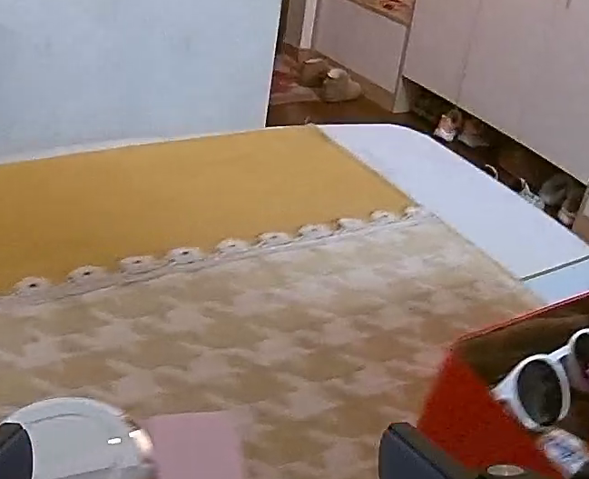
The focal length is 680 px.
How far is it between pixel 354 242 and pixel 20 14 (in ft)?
2.877

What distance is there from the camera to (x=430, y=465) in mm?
124

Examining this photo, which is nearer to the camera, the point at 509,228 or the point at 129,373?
the point at 129,373

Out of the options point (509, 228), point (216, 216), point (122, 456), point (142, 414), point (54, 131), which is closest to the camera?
point (122, 456)

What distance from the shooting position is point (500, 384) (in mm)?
364

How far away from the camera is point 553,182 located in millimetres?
2307

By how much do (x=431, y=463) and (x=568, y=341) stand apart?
314 millimetres

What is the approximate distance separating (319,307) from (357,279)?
46 millimetres

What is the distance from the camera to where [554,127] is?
7.274 feet

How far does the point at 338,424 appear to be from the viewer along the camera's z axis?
1.161ft

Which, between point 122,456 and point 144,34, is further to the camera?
point 144,34

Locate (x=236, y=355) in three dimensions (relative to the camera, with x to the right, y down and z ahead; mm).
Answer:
(-33, 66, 385)

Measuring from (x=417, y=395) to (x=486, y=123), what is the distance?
2.362m

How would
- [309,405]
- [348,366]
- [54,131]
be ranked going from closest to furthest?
[309,405], [348,366], [54,131]

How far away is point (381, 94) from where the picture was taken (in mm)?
2915

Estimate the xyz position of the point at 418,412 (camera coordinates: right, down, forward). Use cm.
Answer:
(7.2, 9.6, 37.1)

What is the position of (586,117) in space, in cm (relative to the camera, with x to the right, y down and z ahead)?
(97.6, -40.5, 208.8)

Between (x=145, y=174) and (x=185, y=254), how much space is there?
4.46 inches

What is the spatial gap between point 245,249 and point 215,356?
112mm

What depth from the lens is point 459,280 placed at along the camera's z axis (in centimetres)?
49.2

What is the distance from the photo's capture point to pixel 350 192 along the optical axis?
57.7 centimetres

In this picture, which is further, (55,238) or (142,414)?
(55,238)

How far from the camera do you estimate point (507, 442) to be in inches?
11.32
